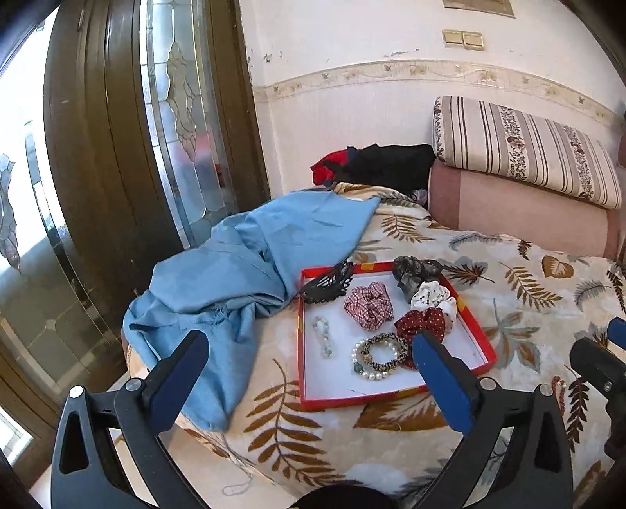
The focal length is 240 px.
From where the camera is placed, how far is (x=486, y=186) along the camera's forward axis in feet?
1.827

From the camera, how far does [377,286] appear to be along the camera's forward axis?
0.376 metres

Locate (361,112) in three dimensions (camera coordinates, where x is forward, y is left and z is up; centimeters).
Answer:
(88.7, -21.8, 65.1)

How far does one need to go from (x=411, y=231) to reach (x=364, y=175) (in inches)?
13.23

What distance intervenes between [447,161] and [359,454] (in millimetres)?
732

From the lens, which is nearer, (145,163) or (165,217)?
(145,163)

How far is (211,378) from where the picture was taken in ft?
0.920

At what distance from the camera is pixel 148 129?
2.108ft

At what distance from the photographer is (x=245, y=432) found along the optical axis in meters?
0.237

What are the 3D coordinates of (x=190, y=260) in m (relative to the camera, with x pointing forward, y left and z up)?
(0.508, 0.280, 0.004)

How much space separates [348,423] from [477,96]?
1073 millimetres

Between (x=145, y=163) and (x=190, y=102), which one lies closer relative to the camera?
(x=145, y=163)

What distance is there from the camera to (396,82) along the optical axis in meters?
0.736

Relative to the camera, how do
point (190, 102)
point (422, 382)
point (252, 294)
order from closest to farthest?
point (422, 382) < point (252, 294) < point (190, 102)

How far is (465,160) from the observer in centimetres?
54.2

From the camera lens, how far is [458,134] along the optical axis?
0.535 meters

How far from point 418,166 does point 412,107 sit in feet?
0.934
